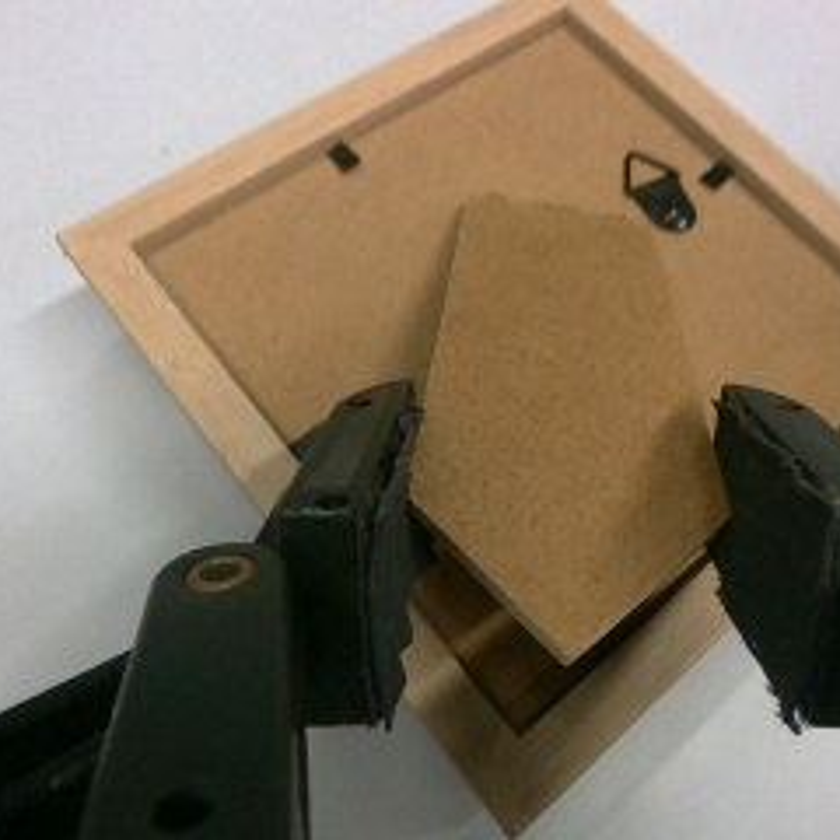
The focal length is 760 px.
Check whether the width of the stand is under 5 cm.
Yes
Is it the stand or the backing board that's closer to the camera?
stand
